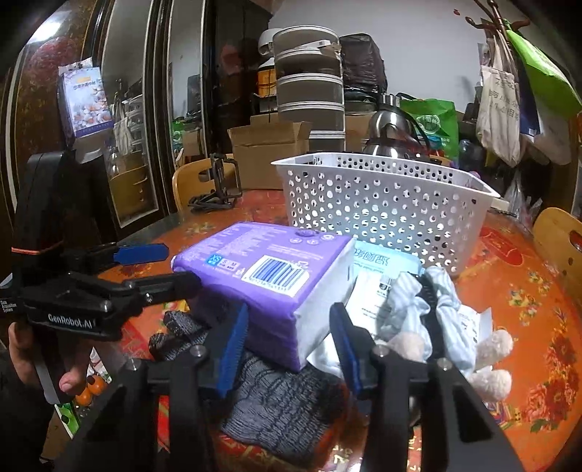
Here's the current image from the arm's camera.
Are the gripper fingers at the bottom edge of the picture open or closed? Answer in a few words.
Open, with fingers apart
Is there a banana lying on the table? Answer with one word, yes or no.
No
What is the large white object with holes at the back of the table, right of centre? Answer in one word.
Basket
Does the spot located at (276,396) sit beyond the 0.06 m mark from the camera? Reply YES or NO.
YES.
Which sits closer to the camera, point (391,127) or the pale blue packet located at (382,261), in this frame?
pale blue packet located at (382,261)
